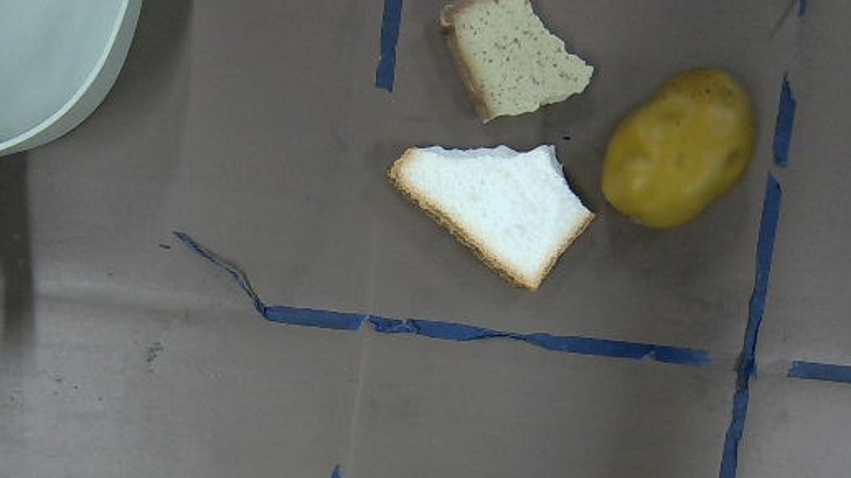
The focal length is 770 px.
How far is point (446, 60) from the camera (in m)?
0.44
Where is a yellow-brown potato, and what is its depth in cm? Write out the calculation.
Position in the image: (678, 145)
Edge pixels: (642, 105), (720, 197)
Span in the image = √((720 − 642)² + (197 − 105)²) = 121 px
Real span ≈ 6.5 cm
Distance from the camera = focal length × real span / span in the image = 770 × 6.5 / 121 = 41.4 cm
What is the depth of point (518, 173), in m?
0.43
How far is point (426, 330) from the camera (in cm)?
45.6
